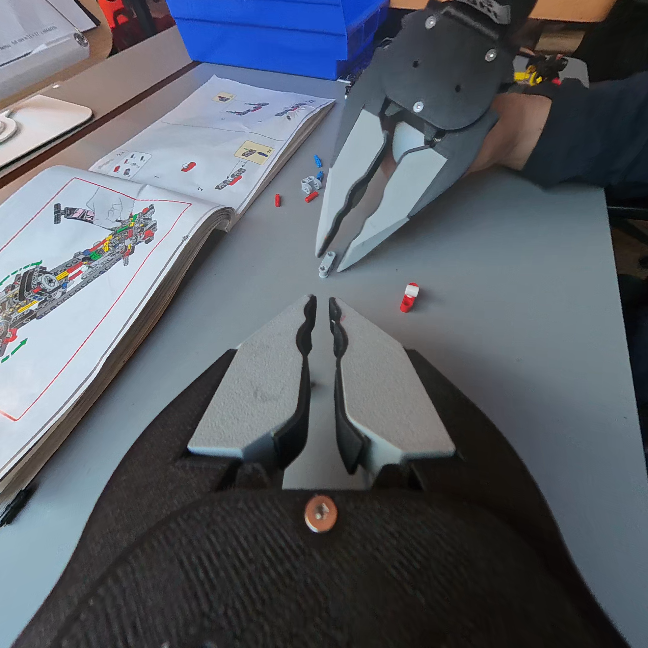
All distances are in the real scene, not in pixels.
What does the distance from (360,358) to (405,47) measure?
19.6 centimetres

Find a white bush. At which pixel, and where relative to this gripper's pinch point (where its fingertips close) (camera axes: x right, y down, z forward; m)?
(412, 290), offset (0.063, -0.009, 0.040)

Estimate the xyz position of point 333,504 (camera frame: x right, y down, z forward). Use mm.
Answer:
(2, 34, 52)

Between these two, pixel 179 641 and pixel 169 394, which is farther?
pixel 169 394

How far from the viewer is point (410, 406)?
0.075 meters

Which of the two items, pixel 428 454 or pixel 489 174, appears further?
pixel 489 174

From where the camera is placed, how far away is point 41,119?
1.176 ft

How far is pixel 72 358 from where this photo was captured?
17.4 centimetres

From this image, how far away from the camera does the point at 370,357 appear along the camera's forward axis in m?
0.092

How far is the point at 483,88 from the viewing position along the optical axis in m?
0.157

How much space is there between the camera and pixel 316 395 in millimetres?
172

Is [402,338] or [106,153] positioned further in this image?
[106,153]

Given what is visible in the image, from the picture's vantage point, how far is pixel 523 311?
0.651 ft

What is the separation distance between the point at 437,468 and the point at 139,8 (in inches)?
103.90

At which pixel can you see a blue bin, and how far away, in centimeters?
(280, 31), 37.9 centimeters

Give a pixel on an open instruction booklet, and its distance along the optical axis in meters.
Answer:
(105, 263), 0.213 meters

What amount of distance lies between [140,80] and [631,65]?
1067mm

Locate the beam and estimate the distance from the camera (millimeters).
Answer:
[326, 264], 215 millimeters

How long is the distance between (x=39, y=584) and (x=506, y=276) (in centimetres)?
33.3

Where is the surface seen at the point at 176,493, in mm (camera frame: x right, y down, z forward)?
(-31, 35, 56)

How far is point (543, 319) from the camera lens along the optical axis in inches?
7.64
